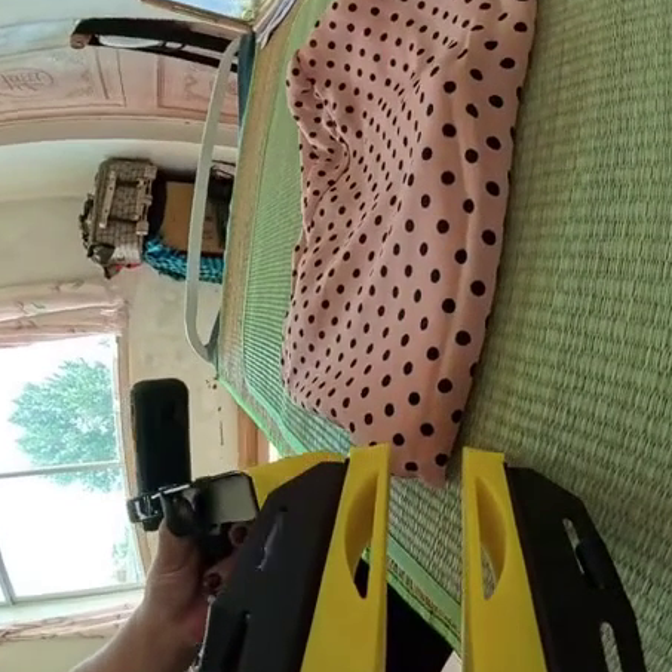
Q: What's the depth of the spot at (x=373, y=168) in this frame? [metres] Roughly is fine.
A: 0.29 m
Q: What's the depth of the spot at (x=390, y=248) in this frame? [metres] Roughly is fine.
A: 0.22 m
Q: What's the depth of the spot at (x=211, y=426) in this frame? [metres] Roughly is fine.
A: 3.17 m
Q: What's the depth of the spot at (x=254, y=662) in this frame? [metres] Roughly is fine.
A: 0.06 m
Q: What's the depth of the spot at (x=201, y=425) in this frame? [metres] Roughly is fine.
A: 3.13 m
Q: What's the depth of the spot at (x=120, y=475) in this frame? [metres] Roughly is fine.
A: 3.01 m
